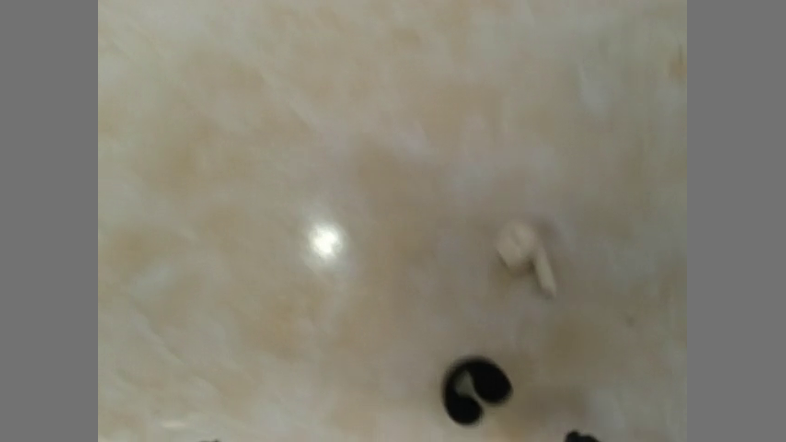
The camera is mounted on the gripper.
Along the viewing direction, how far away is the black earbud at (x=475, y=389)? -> Close to 6.8 inches.
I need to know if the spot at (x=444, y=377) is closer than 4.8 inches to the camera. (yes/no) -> No.
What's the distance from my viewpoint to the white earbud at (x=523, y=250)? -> The white earbud at (x=523, y=250) sits about 7.3 inches away.
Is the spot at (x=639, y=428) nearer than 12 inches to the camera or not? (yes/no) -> Yes.
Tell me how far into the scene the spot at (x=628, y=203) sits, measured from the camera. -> Approximately 7.4 inches.
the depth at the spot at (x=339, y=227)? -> The camera is 7.7 inches from the spot at (x=339, y=227).
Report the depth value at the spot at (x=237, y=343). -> The spot at (x=237, y=343) sits about 7.3 inches away.
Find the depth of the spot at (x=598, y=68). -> 8.1 inches.
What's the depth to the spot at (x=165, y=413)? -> Roughly 7.1 inches from the viewpoint.
